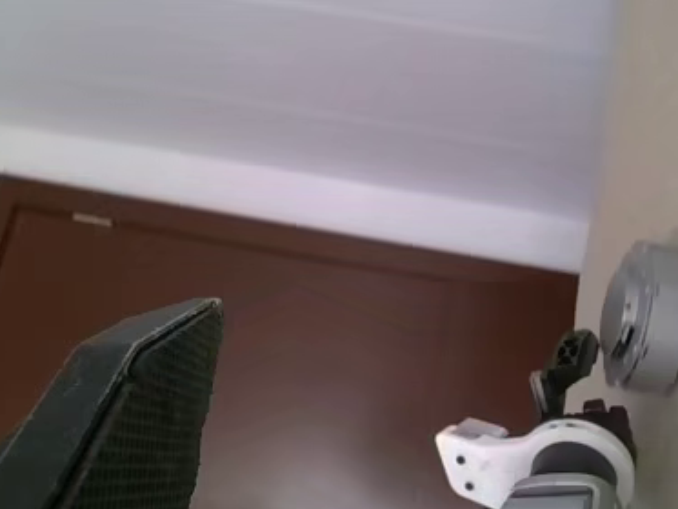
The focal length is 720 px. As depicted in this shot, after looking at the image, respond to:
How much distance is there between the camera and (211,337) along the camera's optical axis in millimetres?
99

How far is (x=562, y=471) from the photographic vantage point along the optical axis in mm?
352

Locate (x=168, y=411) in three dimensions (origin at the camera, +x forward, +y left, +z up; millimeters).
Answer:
(83, 19, -18)

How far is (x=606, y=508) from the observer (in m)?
0.317

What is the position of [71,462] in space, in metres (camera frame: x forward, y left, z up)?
(0.064, 0.023, -0.018)

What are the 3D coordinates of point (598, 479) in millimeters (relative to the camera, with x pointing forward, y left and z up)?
(335, -125, -109)

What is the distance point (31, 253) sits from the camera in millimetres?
1546

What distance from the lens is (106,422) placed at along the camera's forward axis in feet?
0.224

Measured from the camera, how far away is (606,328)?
47.2cm

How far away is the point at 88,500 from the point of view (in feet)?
0.210

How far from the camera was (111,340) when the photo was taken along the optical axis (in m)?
0.080

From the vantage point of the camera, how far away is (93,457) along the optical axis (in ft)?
0.214
